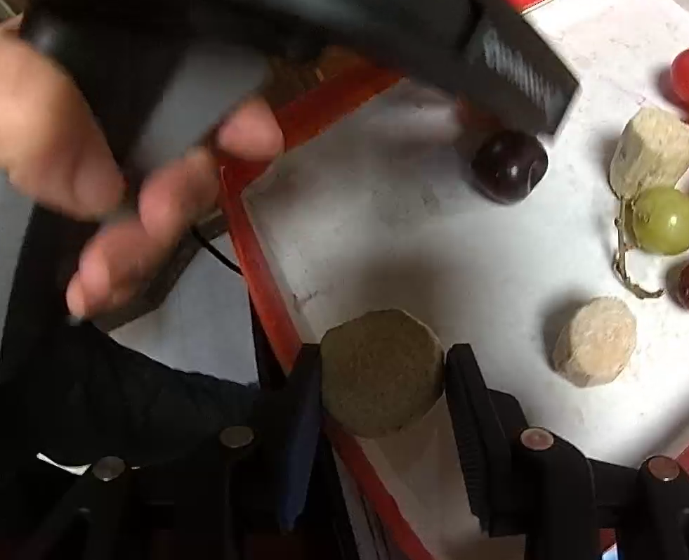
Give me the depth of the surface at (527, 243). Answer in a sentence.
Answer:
The surface at (527, 243) lies at roughly 15.3 cm from the camera.
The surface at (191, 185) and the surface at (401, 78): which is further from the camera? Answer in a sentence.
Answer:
Checking the surface at (191, 185) against the surface at (401, 78), the farther from the camera turns out to be the surface at (401, 78).
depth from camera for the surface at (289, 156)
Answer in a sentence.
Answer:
The camera is separated from the surface at (289, 156) by 20.0 cm.
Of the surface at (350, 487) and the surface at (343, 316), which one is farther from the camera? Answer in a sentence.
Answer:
From the camera's viewpoint, the farther of the surface at (343, 316) and the surface at (350, 487) is the surface at (343, 316).
